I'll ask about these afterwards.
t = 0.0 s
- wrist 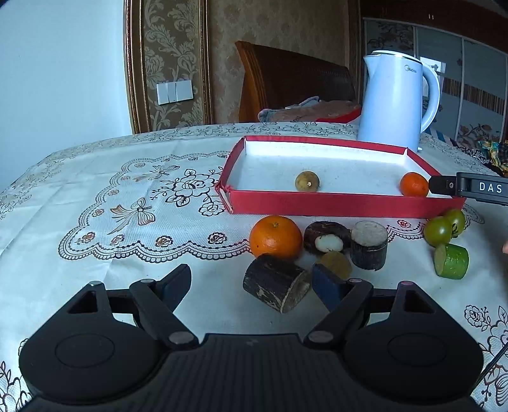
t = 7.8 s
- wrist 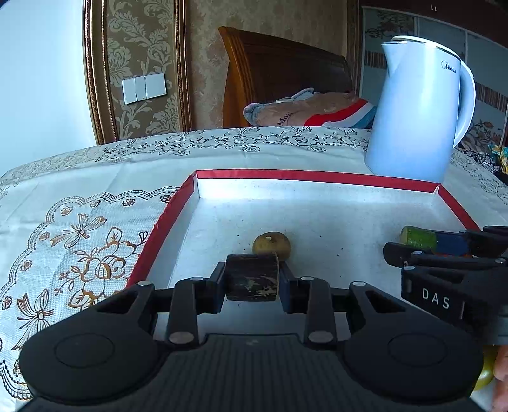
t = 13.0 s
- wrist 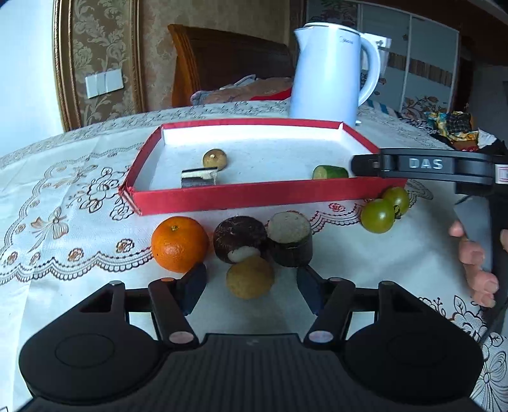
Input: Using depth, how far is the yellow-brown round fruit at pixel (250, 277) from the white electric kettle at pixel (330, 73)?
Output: 0.417 meters
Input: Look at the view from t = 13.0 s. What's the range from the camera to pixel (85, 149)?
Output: 0.362 meters
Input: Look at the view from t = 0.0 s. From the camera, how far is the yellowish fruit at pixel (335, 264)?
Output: 0.164 meters
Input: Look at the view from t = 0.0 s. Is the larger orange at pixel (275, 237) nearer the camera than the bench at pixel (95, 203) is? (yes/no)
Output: Yes
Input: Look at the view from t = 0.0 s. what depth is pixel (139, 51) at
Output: 0.671 meters
